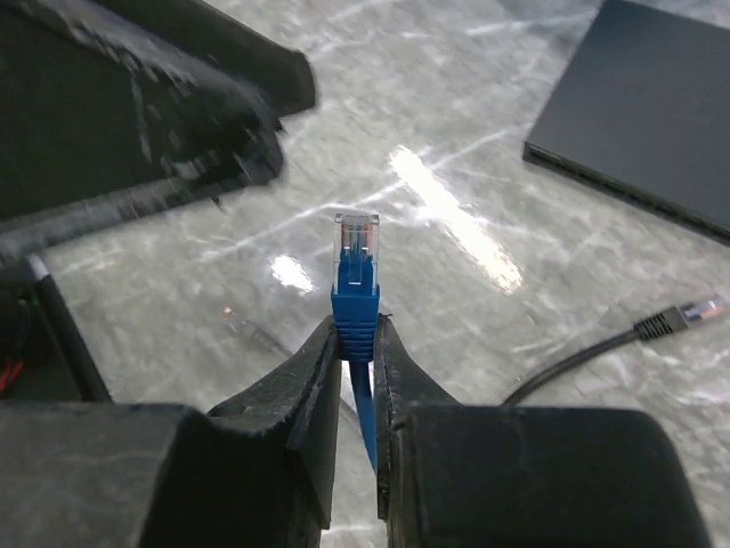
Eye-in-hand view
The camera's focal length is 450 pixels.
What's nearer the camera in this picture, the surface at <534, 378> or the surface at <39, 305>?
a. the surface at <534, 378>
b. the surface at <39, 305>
a. the surface at <534, 378>
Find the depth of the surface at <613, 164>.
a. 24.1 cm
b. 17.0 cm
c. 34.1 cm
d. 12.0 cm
a. 24.1 cm
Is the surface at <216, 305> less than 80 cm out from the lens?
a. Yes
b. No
a. Yes
